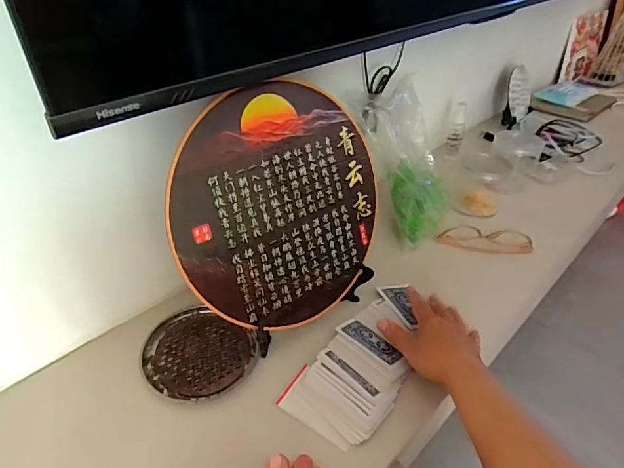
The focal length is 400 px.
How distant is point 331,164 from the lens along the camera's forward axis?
1.715 feet

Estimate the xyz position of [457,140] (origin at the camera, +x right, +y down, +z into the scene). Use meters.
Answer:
(0.351, -0.229, 1.021)

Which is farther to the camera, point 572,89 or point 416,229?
point 572,89

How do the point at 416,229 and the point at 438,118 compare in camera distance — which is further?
the point at 438,118

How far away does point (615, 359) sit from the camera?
1217 mm

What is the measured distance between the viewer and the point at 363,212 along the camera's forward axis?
0.575 meters

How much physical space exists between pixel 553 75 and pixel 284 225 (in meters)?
1.678

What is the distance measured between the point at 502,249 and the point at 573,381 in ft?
2.680

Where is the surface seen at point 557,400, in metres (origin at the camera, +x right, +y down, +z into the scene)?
(0.748, 0.512, 1.312)

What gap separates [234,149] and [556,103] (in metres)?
1.364

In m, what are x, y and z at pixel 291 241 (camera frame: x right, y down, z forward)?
(-0.027, 0.009, 0.493)

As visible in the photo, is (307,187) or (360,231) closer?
(307,187)

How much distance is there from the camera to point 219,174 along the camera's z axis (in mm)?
427

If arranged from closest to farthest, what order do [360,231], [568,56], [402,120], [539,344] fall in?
[360,231], [402,120], [539,344], [568,56]

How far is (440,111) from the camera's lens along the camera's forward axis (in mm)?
1067

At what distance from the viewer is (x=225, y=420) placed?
455 mm

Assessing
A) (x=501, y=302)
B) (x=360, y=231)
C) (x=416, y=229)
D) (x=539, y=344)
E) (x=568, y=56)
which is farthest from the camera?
(x=568, y=56)

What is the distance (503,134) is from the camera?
94.2cm

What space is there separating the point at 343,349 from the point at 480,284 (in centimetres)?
66.4

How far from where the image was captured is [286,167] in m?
0.478

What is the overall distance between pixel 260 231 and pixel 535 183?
2.516 ft

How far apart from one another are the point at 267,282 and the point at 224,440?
0.183 metres

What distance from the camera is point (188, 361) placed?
50.7 centimetres
